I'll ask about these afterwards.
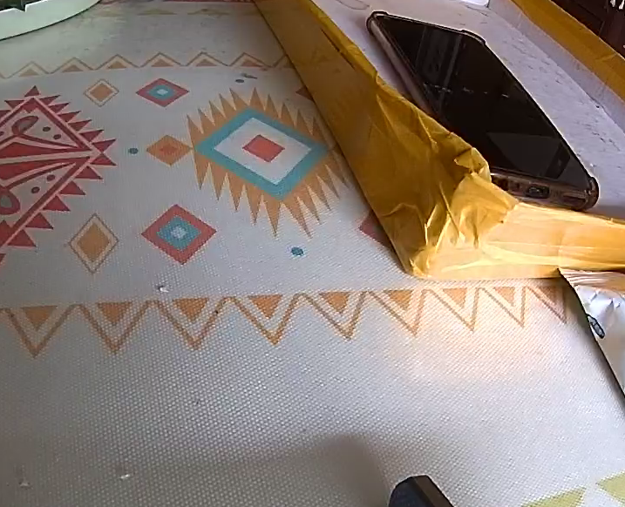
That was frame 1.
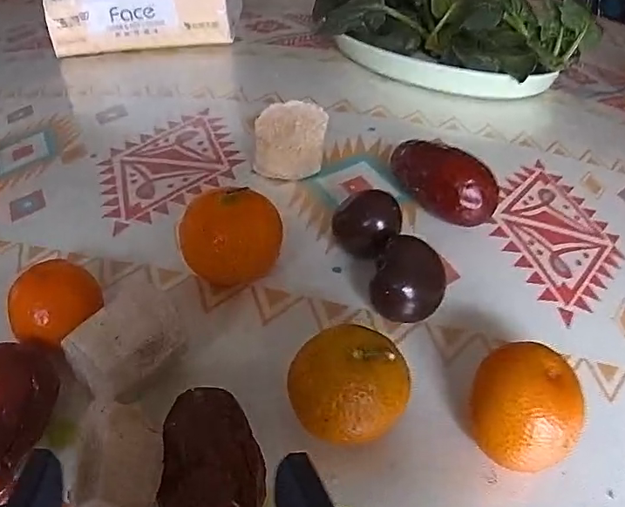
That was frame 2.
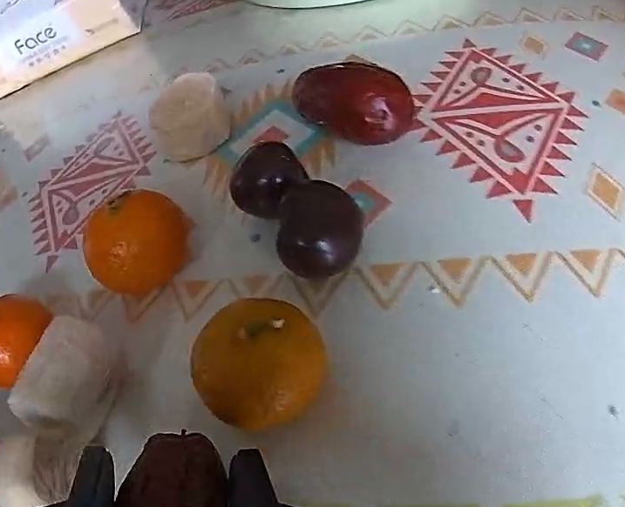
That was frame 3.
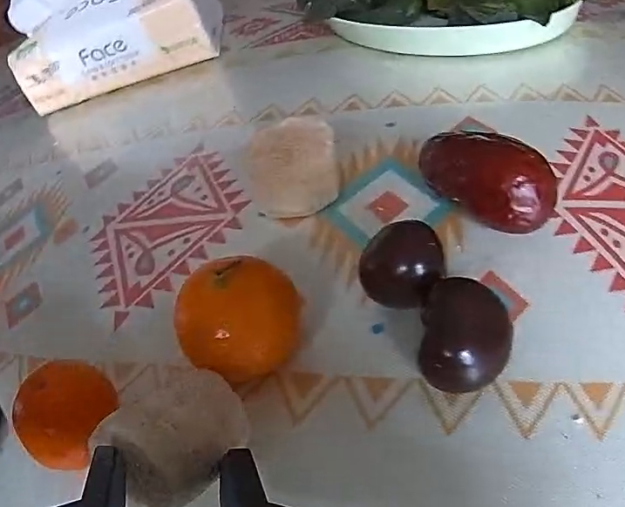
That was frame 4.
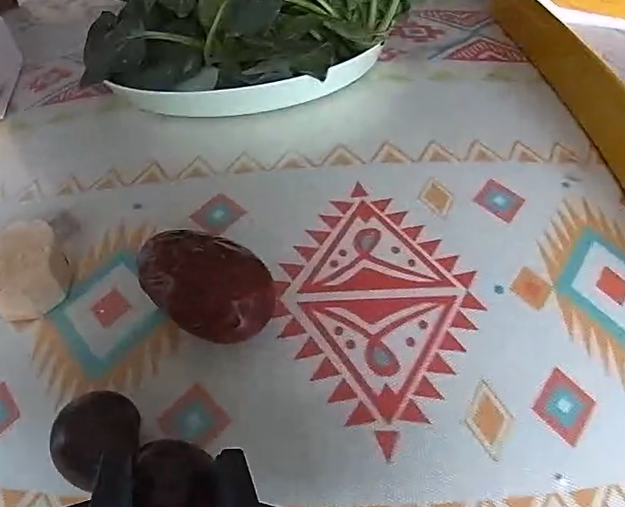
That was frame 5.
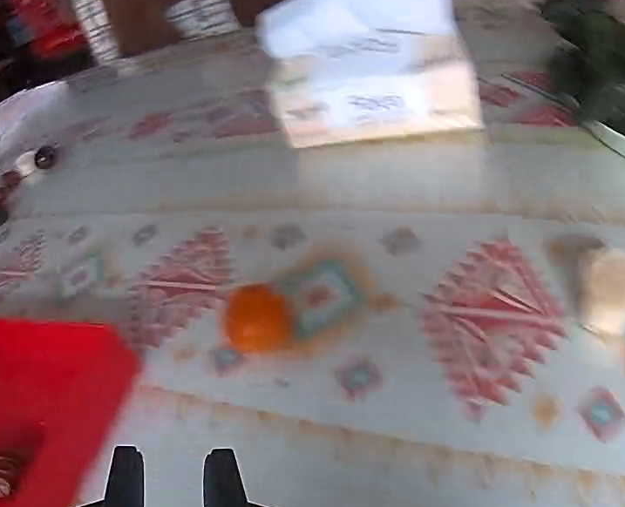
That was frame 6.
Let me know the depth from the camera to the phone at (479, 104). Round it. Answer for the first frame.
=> 24 cm
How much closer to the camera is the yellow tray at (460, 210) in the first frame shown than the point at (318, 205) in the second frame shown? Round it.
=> 9 cm
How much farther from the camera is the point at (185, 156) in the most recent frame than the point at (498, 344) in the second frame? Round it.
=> 26 cm
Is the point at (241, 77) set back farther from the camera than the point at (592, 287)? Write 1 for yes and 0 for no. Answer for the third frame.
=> 1
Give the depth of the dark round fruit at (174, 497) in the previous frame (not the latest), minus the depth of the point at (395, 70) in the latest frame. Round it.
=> -23 cm
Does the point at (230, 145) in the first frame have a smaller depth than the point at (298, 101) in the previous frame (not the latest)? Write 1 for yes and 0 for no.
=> 1
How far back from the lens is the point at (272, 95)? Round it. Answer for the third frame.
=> 24 cm
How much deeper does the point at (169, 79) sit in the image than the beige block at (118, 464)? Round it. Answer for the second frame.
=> 22 cm
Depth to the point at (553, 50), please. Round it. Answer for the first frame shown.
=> 36 cm
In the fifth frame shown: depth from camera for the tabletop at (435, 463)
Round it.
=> 14 cm
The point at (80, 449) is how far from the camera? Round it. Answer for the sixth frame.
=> 23 cm
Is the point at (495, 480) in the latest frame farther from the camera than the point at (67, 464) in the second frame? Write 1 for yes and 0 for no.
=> 1
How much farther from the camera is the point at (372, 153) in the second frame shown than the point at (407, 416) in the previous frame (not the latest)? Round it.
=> 11 cm
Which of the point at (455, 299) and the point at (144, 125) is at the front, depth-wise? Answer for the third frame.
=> The point at (455, 299)
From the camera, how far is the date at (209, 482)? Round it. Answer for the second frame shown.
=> 11 cm
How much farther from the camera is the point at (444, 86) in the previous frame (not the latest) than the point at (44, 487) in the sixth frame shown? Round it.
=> 7 cm
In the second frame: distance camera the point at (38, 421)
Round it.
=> 13 cm
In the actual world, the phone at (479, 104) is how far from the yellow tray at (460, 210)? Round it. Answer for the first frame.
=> 12 cm
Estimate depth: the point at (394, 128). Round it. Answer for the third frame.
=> 18 cm
